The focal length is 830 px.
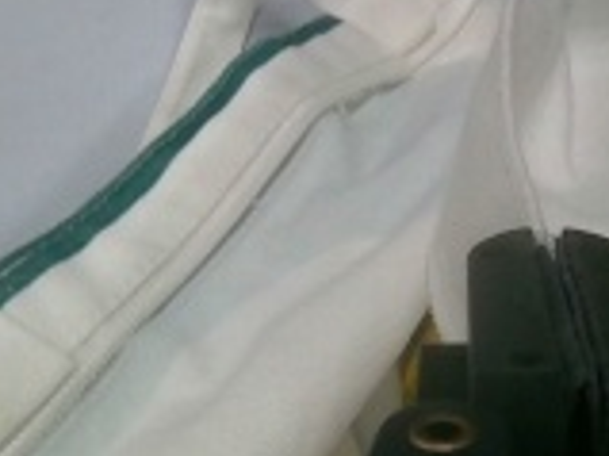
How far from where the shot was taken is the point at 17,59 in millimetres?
355

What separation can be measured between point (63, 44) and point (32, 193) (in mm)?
74

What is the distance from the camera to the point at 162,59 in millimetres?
361

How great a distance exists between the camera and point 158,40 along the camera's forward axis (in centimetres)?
36.7

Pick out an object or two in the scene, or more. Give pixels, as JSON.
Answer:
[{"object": "white cloth", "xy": [235, 266]}]

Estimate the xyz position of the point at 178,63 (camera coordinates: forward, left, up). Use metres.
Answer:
(0.354, 0.049, 0.067)

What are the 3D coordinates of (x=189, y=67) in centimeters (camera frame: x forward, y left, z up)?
(35.3, 4.4, 6.5)

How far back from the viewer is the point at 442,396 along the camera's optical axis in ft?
0.27

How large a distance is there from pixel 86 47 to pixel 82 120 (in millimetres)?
38

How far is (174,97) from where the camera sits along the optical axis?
34.5cm

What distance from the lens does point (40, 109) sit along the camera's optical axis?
1.121ft

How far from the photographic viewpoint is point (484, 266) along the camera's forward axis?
9.8 cm

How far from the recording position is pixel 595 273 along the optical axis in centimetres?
9.1
